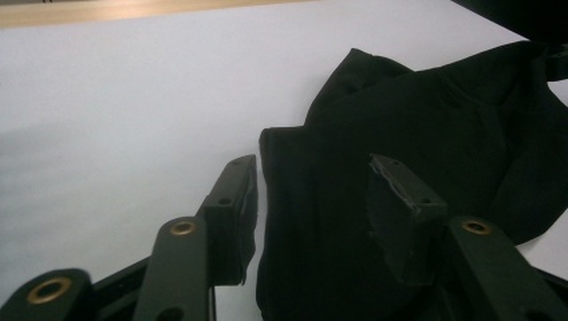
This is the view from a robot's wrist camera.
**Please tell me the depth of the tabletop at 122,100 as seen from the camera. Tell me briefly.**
The depth is 21.5 centimetres.

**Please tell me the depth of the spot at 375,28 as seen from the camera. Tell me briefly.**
The depth is 37.1 centimetres.

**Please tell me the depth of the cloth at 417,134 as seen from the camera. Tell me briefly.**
The depth is 21.9 centimetres.

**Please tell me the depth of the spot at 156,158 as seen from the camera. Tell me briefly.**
The depth is 18.5 centimetres.

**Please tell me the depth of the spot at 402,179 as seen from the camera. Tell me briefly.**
The depth is 8.1 centimetres.

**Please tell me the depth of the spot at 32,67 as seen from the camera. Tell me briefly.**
The depth is 22.3 centimetres.

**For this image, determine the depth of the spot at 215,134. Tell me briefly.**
The camera is 20.7 centimetres from the spot at 215,134.

